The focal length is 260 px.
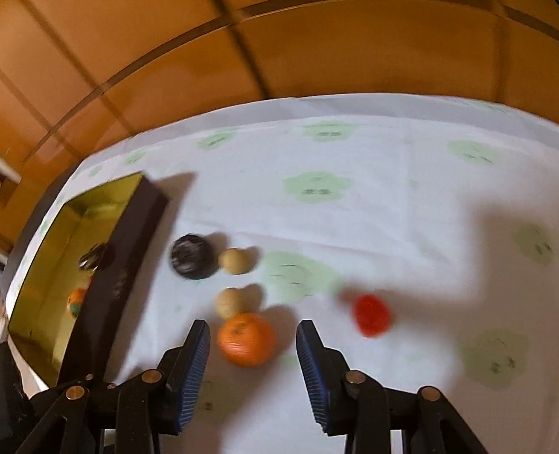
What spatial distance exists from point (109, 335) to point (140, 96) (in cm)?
49.2

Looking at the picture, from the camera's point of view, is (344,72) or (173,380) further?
(344,72)

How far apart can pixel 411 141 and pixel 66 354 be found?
0.42m

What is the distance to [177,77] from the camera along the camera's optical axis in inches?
16.23

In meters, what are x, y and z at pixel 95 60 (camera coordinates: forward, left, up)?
(0.375, 0.374, 0.379)

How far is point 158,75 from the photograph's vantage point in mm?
412

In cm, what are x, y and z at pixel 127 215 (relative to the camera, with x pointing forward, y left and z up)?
(25.3, 16.5, 1.6)

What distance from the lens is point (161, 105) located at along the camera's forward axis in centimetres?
48.0

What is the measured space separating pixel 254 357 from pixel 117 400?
112 millimetres

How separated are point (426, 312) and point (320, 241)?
0.11 meters

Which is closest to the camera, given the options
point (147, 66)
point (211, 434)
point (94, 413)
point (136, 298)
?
point (94, 413)

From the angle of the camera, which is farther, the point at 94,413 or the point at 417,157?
the point at 417,157

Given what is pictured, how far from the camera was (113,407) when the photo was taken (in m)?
0.05

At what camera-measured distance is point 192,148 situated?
0.38 metres

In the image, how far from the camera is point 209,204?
29.3 centimetres

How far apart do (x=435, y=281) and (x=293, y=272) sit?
0.12 m

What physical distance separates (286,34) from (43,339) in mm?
603

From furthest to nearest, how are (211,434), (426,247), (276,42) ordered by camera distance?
1. (276,42)
2. (426,247)
3. (211,434)

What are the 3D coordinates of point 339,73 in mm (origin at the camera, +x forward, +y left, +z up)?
(343, -96, 235)

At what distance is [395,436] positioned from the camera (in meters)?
0.12

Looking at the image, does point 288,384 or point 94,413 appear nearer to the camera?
point 94,413

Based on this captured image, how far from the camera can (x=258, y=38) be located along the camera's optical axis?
324 mm

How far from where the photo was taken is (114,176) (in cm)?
44.9
